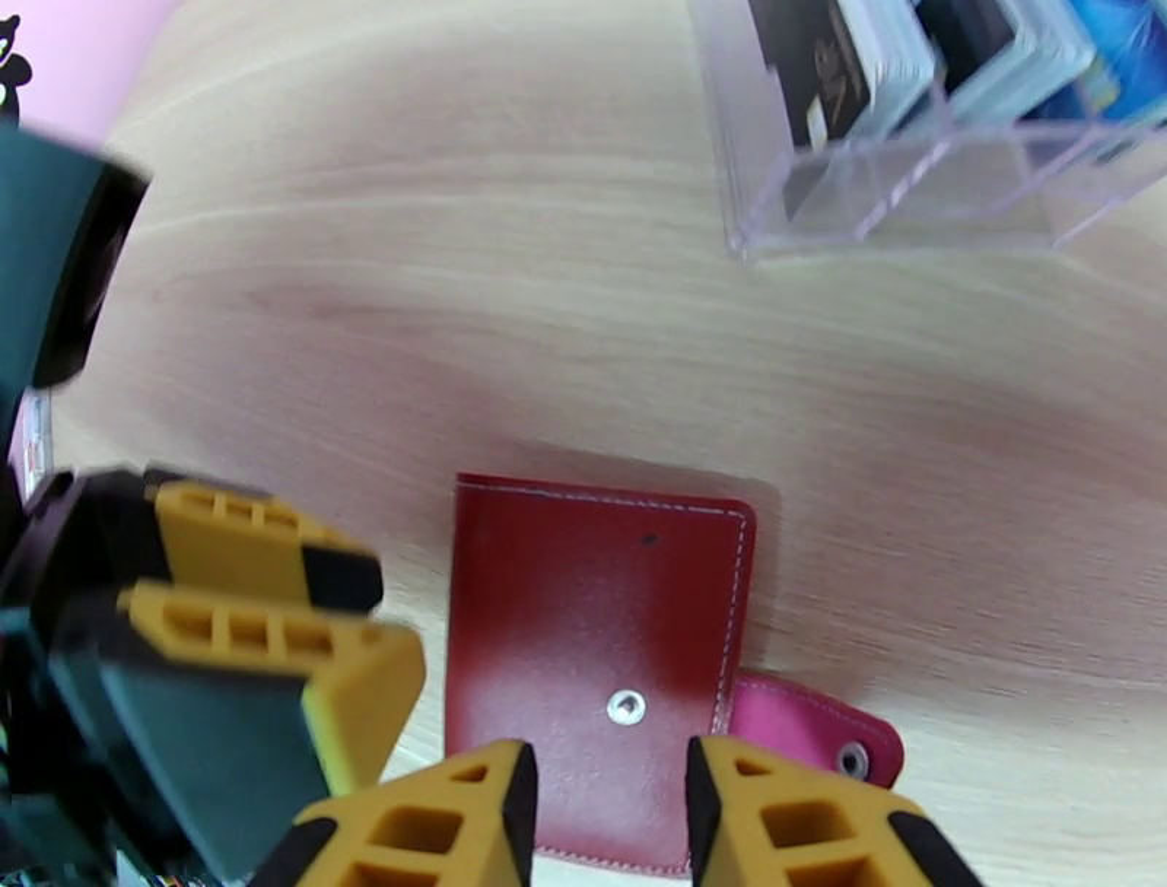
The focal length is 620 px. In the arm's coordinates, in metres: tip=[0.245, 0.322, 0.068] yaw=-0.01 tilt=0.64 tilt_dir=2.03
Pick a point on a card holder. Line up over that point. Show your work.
Card holder: at (598, 629)
Spot straight below the gripper: (683, 682)
Offset right in the picture ≈ -0.021 m
Offset up in the picture ≈ 0.013 m
Picture right, in the arm's axes = (cos(yaw), sin(yaw)) = (cos(-0.01), sin(-0.01)) = (1.000, -0.010)
Picture up, in the arm's axes = (-sin(yaw), cos(yaw)) = (0.010, 1.000)
Move = offset right × picture right + offset up × picture up = -0.021 × (1.000, -0.010) + 0.013 × (0.010, 1.000) = (-0.021, 0.013) m
Target = tip + move = (0.245, 0.322) + (-0.021, 0.013) = (0.224, 0.335) m
Length of the move = √((-0.021)² + 0.013²) = 0.025 m
Lined up before the move (within 0.02 m)? 0.025 ≥ 0.02, so no
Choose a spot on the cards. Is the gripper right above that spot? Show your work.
Cards: at (948, 53)
Spot straight below the gripper: (683, 682)
Offset right in the picture ≈ 0.068 m
Offset up in the picture ≈ 0.125 m
Picture right, in the arm's axes = (cos(yaw), sin(yaw)) = (cos(-0.01), sin(-0.01)) = (1.000, -0.010)
Picture up, in the arm's axes = (-sin(yaw), cos(yaw)) = (0.010, 1.000)
Move = offset right × picture right + offset up × picture up = 0.068 × (1.000, -0.010) + 0.125 × (0.010, 1.000) = (0.069, 0.124) m
Target = tip + move = (0.245, 0.322) + (0.069, 0.124) = (0.314, 0.446) m
Length of the move = √(0.069² + 0.124²) = 0.142 m
Lined up (within 0.02 m)? 0.142 ≥ 0.02, so no
